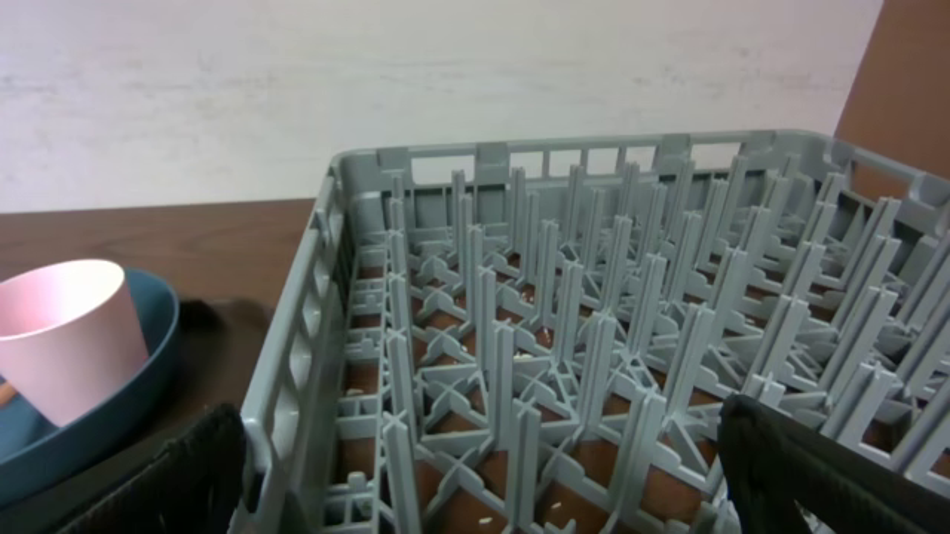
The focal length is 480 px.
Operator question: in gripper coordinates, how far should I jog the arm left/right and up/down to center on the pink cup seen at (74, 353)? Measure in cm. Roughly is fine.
left: 21 centimeters and down: 8 centimeters
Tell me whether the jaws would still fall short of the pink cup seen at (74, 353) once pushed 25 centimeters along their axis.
no
